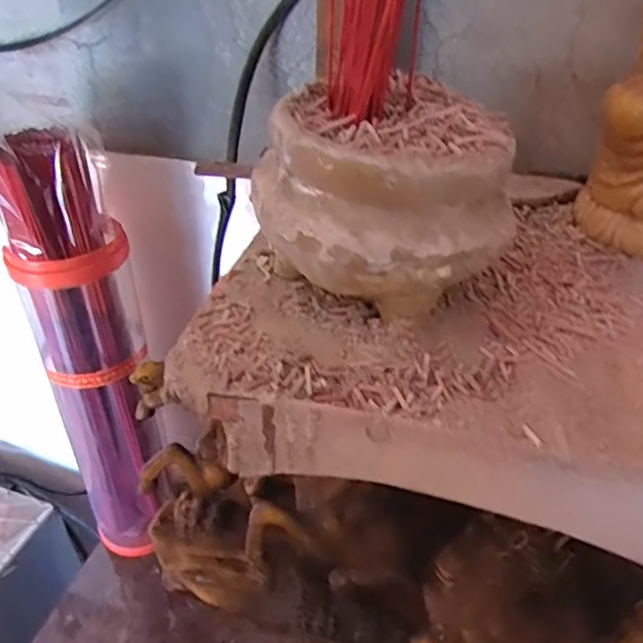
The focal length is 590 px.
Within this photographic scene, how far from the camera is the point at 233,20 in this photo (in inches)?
14.49

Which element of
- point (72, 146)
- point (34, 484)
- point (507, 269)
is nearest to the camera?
point (507, 269)

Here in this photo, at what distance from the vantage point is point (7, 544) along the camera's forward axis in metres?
0.62

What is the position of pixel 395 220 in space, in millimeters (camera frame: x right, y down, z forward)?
(24, -33, 192)

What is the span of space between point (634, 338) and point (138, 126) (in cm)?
36.2

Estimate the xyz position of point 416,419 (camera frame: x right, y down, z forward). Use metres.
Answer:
(0.030, 0.031, 0.187)

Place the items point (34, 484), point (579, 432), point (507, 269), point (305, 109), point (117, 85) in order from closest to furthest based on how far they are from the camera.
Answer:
point (579, 432)
point (305, 109)
point (507, 269)
point (117, 85)
point (34, 484)

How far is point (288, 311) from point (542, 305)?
4.23 inches

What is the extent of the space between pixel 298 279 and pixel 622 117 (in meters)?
0.16

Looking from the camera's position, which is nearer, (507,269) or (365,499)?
(507,269)

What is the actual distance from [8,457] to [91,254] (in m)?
0.46

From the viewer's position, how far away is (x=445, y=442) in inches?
7.26

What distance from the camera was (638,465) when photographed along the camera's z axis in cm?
17.1

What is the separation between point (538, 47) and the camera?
0.33m

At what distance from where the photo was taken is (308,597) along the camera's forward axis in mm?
381

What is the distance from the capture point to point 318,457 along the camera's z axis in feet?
0.66

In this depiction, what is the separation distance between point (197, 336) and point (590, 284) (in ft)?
0.58

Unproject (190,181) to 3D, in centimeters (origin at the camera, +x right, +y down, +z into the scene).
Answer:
(-9.8, -10.5, 44.5)

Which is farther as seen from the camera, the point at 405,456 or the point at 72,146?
the point at 72,146

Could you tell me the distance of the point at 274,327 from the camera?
0.742ft

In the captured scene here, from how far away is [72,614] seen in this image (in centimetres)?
53.6

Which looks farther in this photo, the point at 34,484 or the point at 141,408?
the point at 34,484

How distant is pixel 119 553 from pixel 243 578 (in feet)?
0.79
